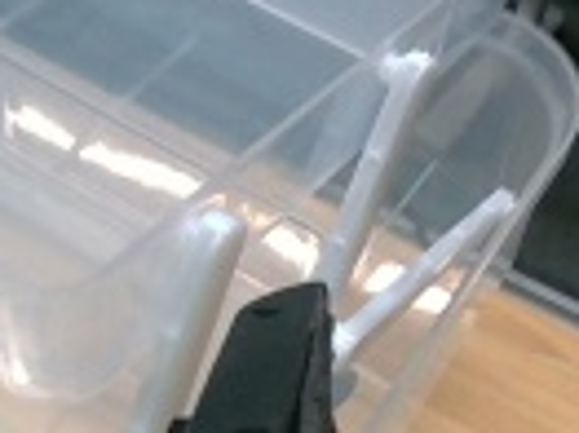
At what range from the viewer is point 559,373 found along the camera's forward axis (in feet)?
1.230

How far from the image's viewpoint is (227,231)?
131mm

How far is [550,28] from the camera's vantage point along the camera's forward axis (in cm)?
168.8

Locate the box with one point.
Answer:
(444, 178)

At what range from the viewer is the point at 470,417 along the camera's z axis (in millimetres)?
356

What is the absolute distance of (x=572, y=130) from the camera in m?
0.277

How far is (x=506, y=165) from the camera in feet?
0.983
